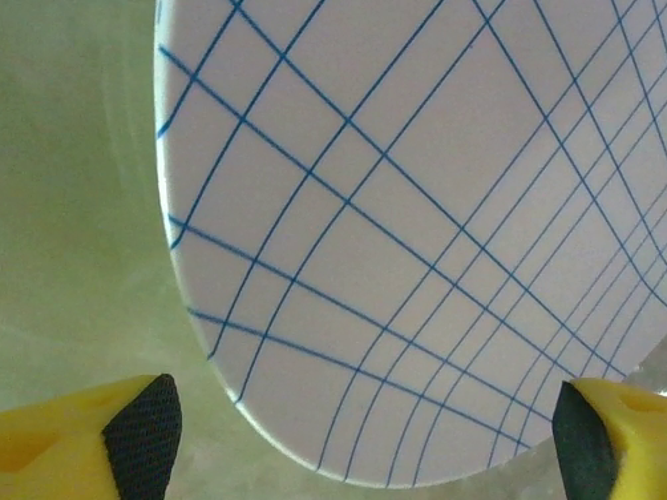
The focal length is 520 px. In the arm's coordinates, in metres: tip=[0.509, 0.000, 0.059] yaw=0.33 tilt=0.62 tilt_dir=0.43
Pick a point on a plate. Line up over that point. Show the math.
Plate: at (472, 124)
Going straight down, the gripper lands at: (305, 306)
Gap right in the image ≈ 0.047 m
Gap up in the image ≈ 0.033 m
Image right, in the arm's axes = (cos(yaw), sin(yaw)) = (cos(0.33), sin(0.33)) = (0.946, 0.324)
Image up, in the arm's axes = (-sin(yaw), cos(yaw)) = (-0.324, 0.946)
Move = gap right × image right + gap up × image up = 0.047 × (0.946, 0.324) + 0.033 × (-0.324, 0.946) = (0.034, 0.046) m
Goal = tip + move = (0.509, 0.000) + (0.034, 0.046) = (0.543, 0.046) m
Length of the move = √(0.034² + 0.046²) = 0.057 m
Lined up before the move (within 0.02 m)? 0.057 ≥ 0.02, so no
